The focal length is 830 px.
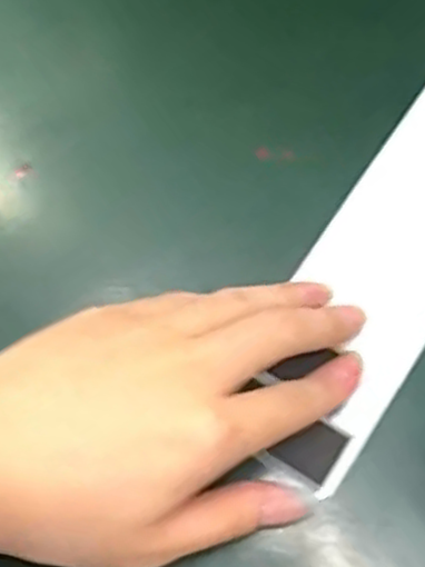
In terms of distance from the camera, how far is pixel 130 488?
0.254 metres

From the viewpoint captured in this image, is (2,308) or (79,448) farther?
(2,308)

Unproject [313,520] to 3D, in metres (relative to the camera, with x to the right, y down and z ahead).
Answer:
(0.037, 0.087, 0.300)

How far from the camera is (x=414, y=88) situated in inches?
14.67

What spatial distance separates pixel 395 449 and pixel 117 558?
0.363 ft

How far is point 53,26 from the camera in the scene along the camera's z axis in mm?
390

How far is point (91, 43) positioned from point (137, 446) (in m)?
0.208

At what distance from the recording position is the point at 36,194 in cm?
36.4

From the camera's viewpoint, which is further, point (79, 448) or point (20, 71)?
point (20, 71)

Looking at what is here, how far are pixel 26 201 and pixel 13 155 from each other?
2.4cm

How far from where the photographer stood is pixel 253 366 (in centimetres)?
28.5

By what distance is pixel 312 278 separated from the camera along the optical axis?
13.23 inches

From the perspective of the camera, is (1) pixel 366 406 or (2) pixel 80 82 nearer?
(1) pixel 366 406

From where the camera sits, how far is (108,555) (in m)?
0.267

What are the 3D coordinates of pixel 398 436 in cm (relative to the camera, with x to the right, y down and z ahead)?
(7.0, 5.8, 31.0)

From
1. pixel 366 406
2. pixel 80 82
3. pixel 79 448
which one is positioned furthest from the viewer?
pixel 80 82

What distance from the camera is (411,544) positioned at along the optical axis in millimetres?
296

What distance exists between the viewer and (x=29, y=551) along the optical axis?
26.4cm

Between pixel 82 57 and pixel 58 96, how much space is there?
0.071 ft

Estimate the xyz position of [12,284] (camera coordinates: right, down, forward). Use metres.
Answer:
(-0.083, 0.000, 0.349)

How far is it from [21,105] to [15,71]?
0.019 m

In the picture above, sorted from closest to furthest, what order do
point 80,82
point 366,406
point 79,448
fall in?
point 79,448
point 366,406
point 80,82

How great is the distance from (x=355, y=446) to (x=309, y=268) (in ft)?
0.245
